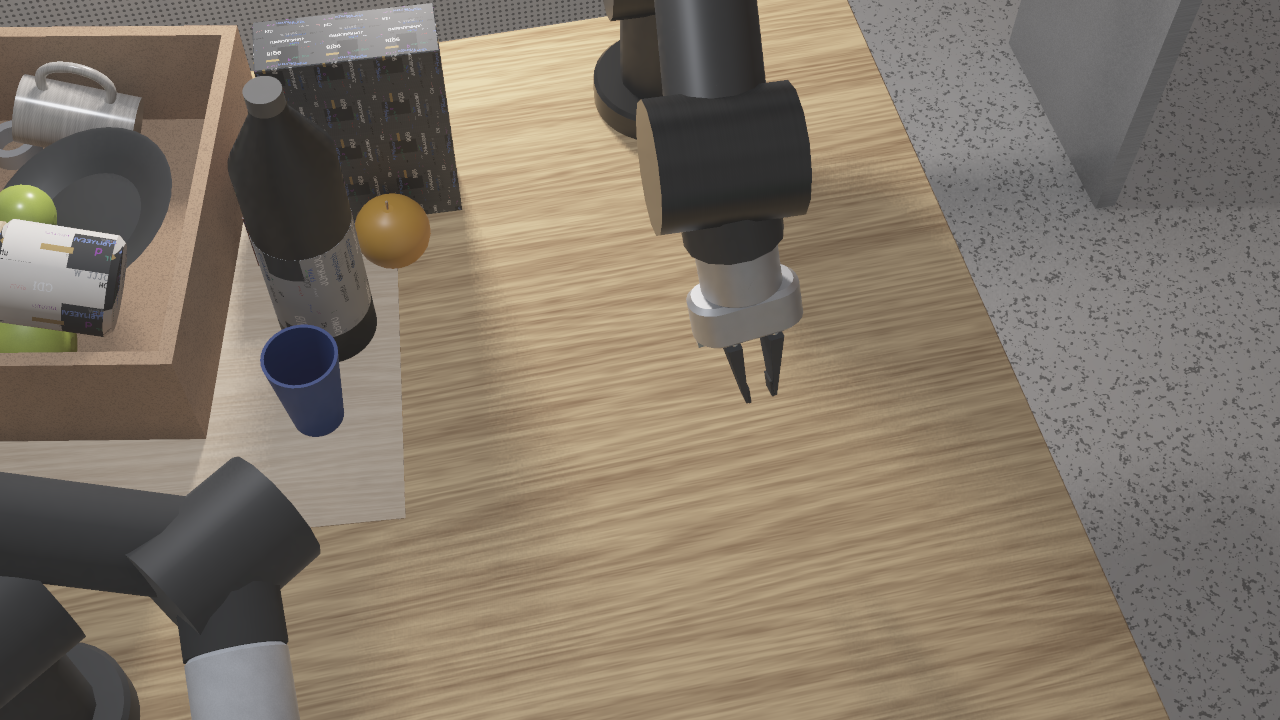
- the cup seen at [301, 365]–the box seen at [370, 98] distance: 0.25 metres
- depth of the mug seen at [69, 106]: 1.42 metres
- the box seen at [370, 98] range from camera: 1.31 metres
